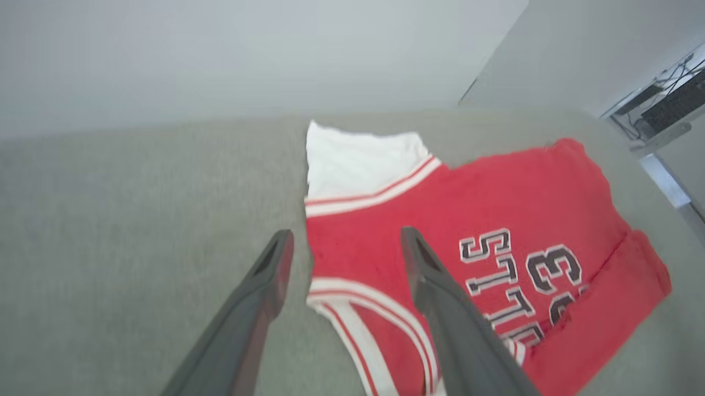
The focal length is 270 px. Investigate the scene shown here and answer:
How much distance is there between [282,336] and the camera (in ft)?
0.671

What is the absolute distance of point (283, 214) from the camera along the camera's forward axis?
0.259 m

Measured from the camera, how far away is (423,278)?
7.9cm

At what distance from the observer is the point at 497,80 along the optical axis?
0.750 metres

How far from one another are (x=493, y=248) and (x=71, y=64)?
0.581m

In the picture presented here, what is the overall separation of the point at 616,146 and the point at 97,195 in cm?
81.6

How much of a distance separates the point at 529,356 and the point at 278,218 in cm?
25.2

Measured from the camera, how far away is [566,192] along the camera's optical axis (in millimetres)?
375

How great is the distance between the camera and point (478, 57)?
59.4cm

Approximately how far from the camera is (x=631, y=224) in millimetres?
382

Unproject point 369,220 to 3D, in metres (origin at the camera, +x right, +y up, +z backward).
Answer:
(0.019, -0.031, -0.270)

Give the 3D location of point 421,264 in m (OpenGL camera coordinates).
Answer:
(0.022, -0.023, -0.084)

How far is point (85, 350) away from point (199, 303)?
0.077 m

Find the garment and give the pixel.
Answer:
[495,208]

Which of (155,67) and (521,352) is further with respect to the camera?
(155,67)

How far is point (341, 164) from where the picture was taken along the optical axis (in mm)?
305

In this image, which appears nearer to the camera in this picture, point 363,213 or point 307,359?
point 307,359

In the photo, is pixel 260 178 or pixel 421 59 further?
pixel 421 59
